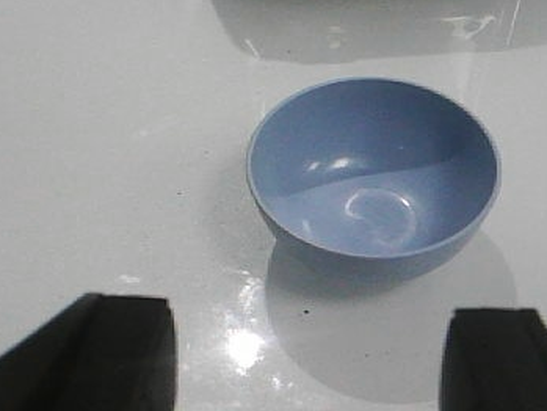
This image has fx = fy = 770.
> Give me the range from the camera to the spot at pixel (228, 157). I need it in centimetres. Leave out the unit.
49.1
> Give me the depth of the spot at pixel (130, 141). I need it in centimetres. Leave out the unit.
50.5
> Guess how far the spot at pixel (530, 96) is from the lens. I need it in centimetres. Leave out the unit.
51.2
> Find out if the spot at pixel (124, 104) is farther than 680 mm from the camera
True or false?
false
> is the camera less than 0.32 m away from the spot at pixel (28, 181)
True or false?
false
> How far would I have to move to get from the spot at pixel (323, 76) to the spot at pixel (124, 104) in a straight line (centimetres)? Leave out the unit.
13.9
